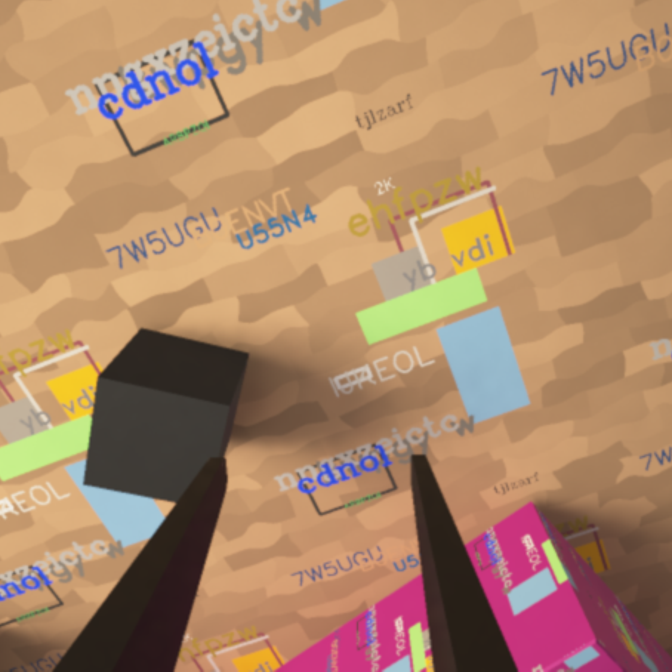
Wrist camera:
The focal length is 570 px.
Q1. Need the left-right offset of the cube near [162, 413] wrt the fingertips. Measure in centimeters. Round it. Tell me briefly.
A1. Estimate: 6 centimetres to the left.

Q2. Determine if the end effector, advanced 9.9 centimetres along its pointing direction, would still be short of the cube near [162, 413].
A2. no

Q3. Tell me the along-axis distance from the gripper's tips to pixel [279, 579]. Measure in centimeters. Round it. Tell me briefly.
A3. Pixel [279, 579]: 10 centimetres.

Q4. Give the lateral move that would center the gripper on pixel [279, 579]. Measure in centimeters. Round it. Tell me briefly.
A4. Roughly 3 centimetres to the left.

Q5. Figure out the three-component gripper-frame offset to pixel [418, 632]. Measure in centimeters. Round it. Reply in plain English.
A5. Estimate: 3 centimetres to the right, 13 centimetres down and 8 centimetres forward.

Q6. vertical offset, wrist-cam image, gripper line to pixel [279, 579]
Measure in centimeters. Round it. Tell me briefly.
A6. Looks like 13 centimetres down.

